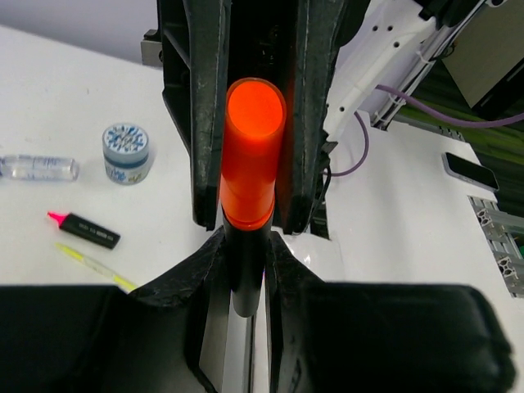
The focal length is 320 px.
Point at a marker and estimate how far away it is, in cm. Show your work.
Position in the image: (74, 224)
Edges: (48, 214), (117, 242)
Size in the image = √((117 - 48)² + (242 - 214)²) = 74 px
True size ≈ 10.1 cm
Depth = focal length × true size / size in the image = 320 × 10.1 / 74 = 43.7 cm
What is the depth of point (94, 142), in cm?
52.8
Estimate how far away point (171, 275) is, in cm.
8.7
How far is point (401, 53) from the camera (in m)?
0.407
